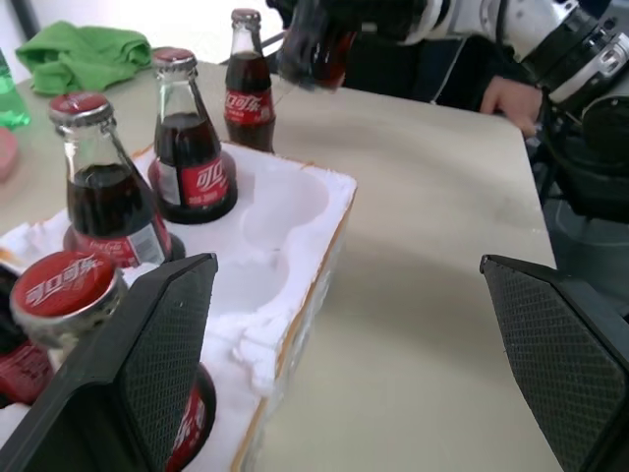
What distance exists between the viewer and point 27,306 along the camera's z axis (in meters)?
0.088

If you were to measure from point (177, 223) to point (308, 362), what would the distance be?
0.146 metres

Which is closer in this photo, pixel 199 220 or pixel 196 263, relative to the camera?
pixel 196 263

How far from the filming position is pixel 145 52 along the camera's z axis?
700mm

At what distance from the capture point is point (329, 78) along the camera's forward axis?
31.7cm

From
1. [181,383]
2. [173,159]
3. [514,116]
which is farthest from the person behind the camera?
[514,116]

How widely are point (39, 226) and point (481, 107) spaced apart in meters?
0.743

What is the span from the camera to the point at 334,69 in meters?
0.311

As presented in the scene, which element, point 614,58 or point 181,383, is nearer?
point 181,383

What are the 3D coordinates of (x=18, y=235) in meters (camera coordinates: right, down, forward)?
(-0.186, 0.000, 0.243)

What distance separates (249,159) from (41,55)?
553 millimetres

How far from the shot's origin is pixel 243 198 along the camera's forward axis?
31.7 centimetres

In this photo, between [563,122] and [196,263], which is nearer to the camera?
[196,263]

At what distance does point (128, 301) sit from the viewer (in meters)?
0.071

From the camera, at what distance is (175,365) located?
2.90 inches

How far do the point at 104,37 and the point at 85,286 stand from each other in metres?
0.777

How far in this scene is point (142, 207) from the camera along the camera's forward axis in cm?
22.9

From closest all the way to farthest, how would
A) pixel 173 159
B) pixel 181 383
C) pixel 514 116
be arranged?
pixel 181 383, pixel 173 159, pixel 514 116

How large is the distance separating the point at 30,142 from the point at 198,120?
1.238 ft

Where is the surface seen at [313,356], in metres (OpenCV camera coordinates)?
(0.000, 0.095, 0.307)

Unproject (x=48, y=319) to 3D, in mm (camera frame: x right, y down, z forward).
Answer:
(-58, 18, 85)

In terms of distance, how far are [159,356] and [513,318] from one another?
0.245 feet

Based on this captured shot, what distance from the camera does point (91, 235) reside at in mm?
219
